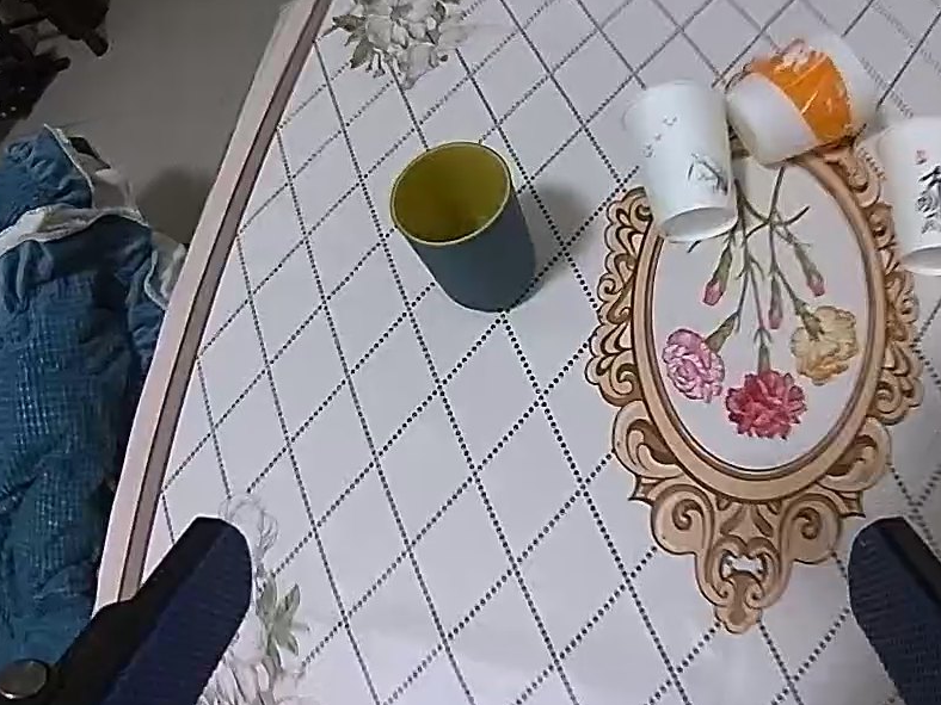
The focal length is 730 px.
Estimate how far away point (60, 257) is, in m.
0.838
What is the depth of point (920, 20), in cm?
53.5
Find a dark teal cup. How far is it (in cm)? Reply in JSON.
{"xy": [451, 202], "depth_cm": 44.0}
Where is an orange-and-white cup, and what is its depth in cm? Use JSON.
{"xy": [810, 93], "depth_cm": 44.0}
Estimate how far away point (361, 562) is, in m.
0.434
